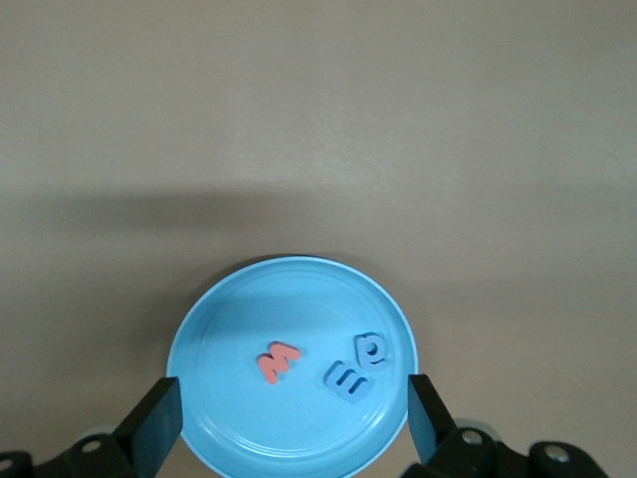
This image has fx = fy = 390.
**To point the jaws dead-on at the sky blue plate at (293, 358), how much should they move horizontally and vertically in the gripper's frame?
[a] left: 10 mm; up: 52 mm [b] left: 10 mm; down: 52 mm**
b

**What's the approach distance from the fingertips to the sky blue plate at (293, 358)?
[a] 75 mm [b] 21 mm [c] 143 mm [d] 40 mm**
c

